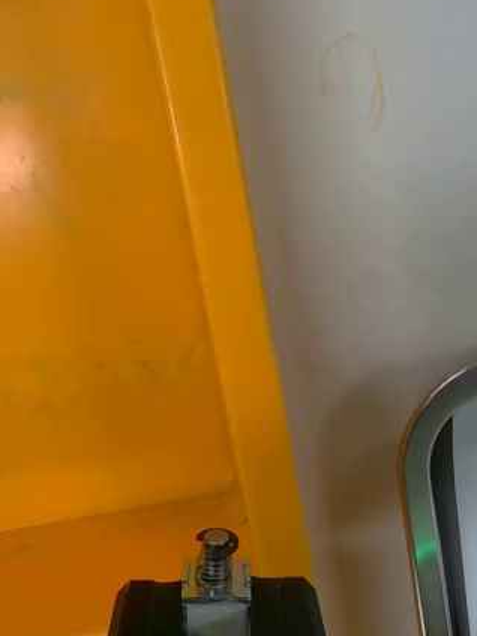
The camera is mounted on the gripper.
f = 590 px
From where this photo was taken, how far away is the point at 350,36?
Options: 521 mm | 209 mm | 330 mm | 821 mm
-> 209 mm
Measure the straight-line distance from the point at 362,24 to the point at 407,237.
Options: 44 mm | 25 mm | 78 mm | 138 mm
-> 78 mm
distance from camera to the point at 18,359?
Options: 108 mm | 227 mm
-> 227 mm
i need the depth for the point at 362,24
Options: 386 mm | 113 mm | 61 mm | 208 mm
-> 208 mm
Along the viewing direction, how far away is the point at 396,45?
Options: 97 mm | 211 mm | 456 mm
-> 211 mm
How far is the point at 18,359 to the point at 350,36?
Options: 245 mm | 171 mm | 120 mm
-> 171 mm
